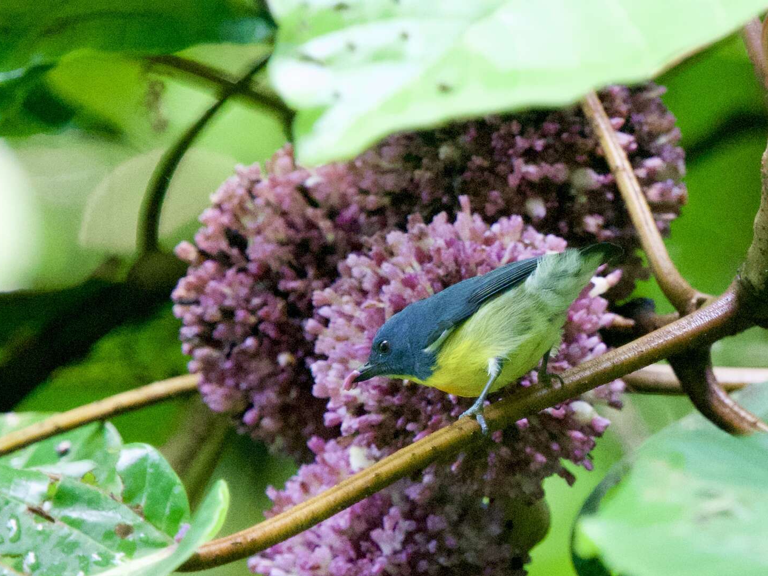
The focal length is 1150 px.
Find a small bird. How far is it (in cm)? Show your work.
Location: (484, 326)
Opposite edges: (347, 387), (619, 252)
Span in the image = sqrt((619 - 347)^2 + (387 - 252)^2) = 304 px
Real span: about 9.0 cm
Distance = focal length * real span / span in the image = 1150 * 9.0 / 304 = 34.0 cm
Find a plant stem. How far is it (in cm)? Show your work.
Location: (468, 432)
Opposite edges: (185, 567), (734, 306)
Span in the image = sqrt((734 - 185)^2 + (567 - 306)^2) = 608 px
Real span: about 16.5 cm
Distance = focal length * real span / span in the image = 1150 * 16.5 / 608 = 31.2 cm
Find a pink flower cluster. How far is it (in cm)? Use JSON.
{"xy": [322, 326], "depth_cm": 38.0}
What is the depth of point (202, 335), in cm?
42.6
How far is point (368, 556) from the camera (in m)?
0.37
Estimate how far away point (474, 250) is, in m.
0.36
